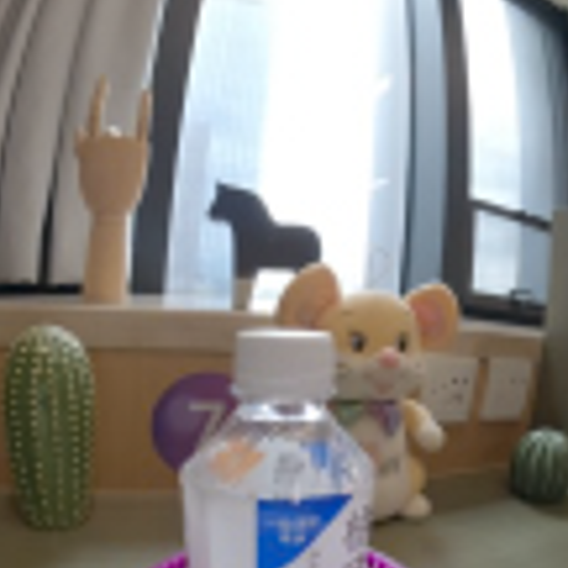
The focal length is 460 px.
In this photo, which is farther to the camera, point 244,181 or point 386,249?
point 386,249

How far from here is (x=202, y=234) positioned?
1041mm

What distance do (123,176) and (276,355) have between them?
0.48 meters

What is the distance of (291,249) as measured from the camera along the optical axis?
55.5cm

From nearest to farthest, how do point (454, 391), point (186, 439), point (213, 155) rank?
point (186, 439) → point (454, 391) → point (213, 155)

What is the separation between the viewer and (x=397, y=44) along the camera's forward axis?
1282mm

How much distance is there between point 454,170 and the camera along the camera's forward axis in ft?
3.88

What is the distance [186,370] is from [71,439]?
0.473 ft

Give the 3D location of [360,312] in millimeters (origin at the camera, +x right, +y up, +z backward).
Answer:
(73, -26, -437)

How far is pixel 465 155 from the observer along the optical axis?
1.20 meters

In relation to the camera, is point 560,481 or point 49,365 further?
point 560,481

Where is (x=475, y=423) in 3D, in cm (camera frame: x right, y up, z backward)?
(26.8, -18.3, -57.7)

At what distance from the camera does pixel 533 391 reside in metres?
0.61

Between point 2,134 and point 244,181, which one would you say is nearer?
point 2,134

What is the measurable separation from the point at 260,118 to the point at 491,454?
908 millimetres

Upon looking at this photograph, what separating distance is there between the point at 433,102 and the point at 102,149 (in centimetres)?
101.5

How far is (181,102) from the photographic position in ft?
3.10

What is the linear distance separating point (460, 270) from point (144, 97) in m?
0.94

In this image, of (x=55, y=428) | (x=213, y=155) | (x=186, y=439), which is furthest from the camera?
(x=213, y=155)

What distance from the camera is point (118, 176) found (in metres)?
0.52

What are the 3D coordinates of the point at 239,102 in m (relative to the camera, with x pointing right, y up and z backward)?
(-0.105, 0.455, -1.077)

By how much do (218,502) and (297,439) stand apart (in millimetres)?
23

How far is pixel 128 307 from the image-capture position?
0.45 m
